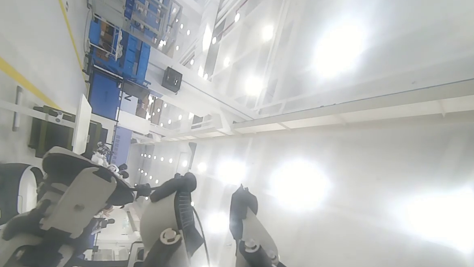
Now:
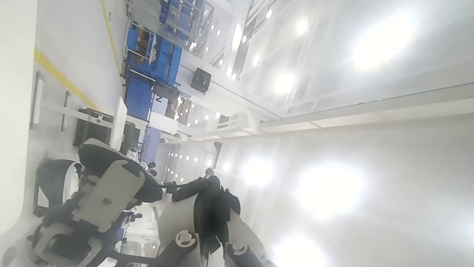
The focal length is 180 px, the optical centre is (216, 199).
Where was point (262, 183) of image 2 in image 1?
[237, 182]
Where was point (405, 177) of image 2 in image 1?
[361, 173]
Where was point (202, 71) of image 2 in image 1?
[173, 70]
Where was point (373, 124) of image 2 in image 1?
[334, 125]
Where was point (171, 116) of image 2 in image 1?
[143, 116]
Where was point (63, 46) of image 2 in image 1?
[11, 36]
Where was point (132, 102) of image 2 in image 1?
[98, 100]
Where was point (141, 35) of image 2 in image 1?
[105, 29]
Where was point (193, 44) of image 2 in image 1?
[162, 42]
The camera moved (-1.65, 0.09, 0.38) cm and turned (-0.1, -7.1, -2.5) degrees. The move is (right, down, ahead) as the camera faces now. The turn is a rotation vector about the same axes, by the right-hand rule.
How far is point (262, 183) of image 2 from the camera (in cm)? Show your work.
Match in image 1: (237, 182)
Lens distortion: small
With the camera's turn undone = (237, 182) rotated by (0.1, 7.1, 2.5) degrees = (261, 183)
Parallax in x = 261 − 262 = -1 px, too small to triangulate
Depth by eye ≈ 515.1 cm
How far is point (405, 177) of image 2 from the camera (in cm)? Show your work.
Match in image 1: (361, 173)
Lens distortion: small
With the camera's turn undone = (361, 173) rotated by (0.1, 7.1, 2.5) degrees = (403, 177)
Parallax in x = 403 − 405 = -2 px, too small to triangulate
Depth by eye ≈ 286.0 cm
